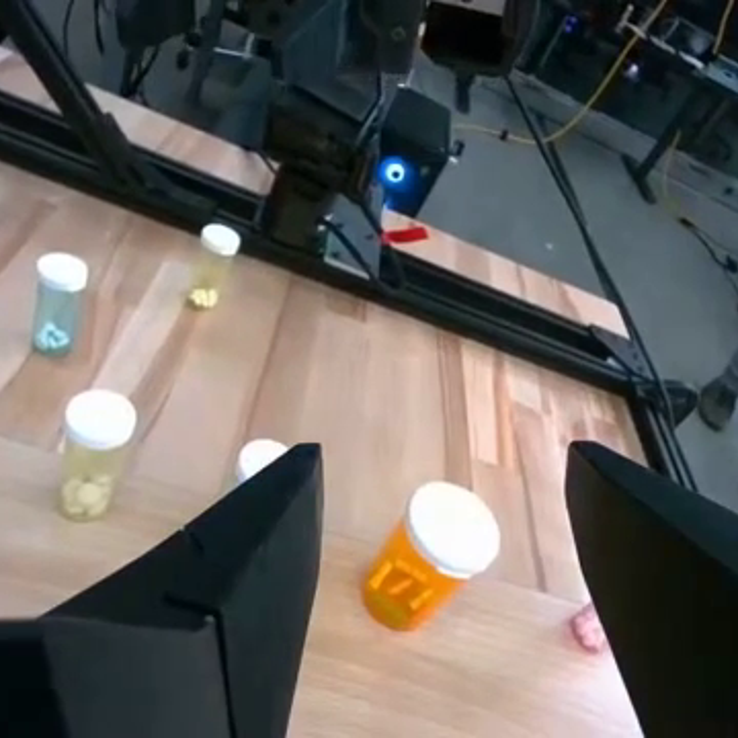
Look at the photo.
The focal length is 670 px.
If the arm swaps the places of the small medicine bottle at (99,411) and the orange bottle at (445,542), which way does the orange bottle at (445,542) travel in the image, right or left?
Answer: Left
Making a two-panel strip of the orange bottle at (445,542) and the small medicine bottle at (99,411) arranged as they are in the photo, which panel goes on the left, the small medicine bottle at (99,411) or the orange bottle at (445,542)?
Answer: The small medicine bottle
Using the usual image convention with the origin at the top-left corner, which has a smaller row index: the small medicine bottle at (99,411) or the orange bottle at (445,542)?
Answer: The small medicine bottle
